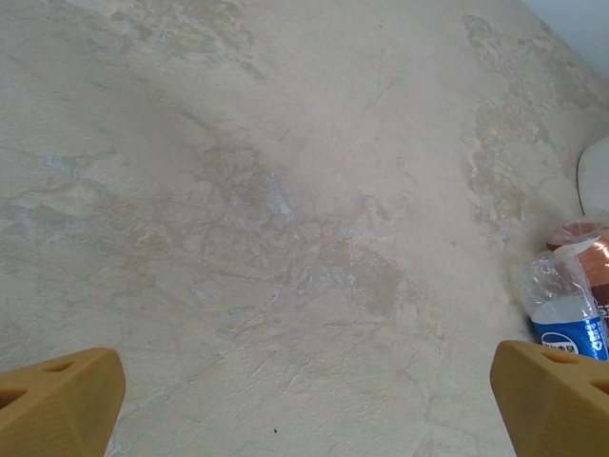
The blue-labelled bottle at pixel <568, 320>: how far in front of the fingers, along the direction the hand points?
approximately 15.7 centimeters

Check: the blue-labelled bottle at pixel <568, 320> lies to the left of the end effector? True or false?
false

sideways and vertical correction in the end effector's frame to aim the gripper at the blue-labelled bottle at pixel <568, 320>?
right: 20.7 centimeters and down: 11.9 centimeters

